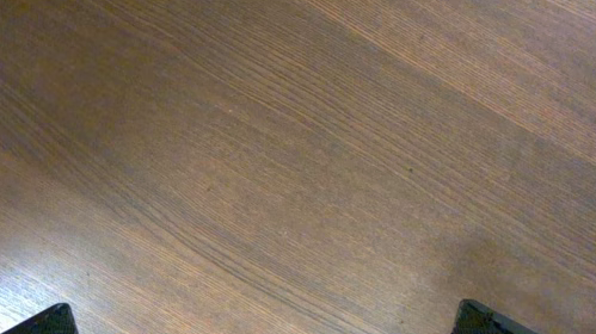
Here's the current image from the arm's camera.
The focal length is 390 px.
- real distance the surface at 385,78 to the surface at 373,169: 0.092 metres
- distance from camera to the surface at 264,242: 0.382 metres
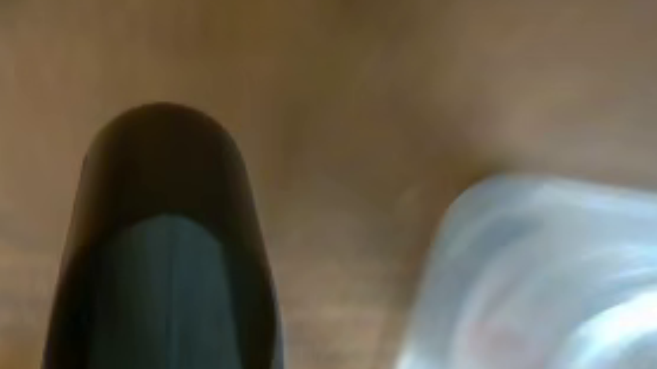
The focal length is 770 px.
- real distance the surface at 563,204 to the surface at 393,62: 0.070 metres
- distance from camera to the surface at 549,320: 0.266 metres
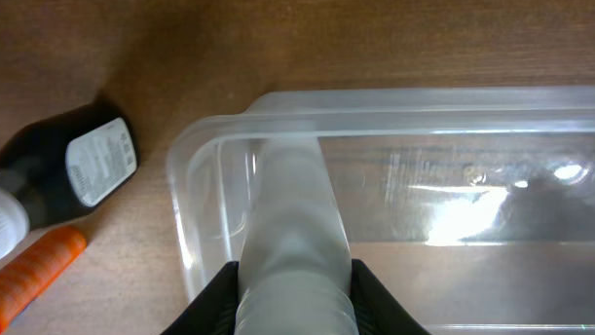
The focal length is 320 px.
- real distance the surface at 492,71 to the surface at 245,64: 0.144 metres
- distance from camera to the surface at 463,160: 0.205 metres
